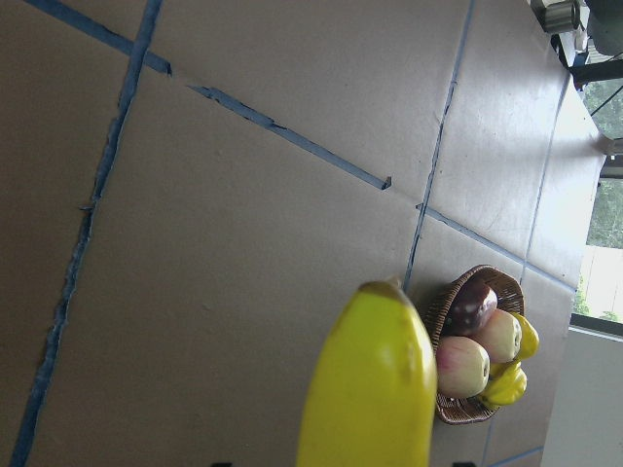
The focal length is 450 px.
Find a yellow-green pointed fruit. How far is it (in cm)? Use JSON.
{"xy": [368, 413], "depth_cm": 11.2}
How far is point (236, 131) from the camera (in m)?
0.367
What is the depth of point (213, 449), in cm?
38.8
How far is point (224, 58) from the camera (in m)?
0.352
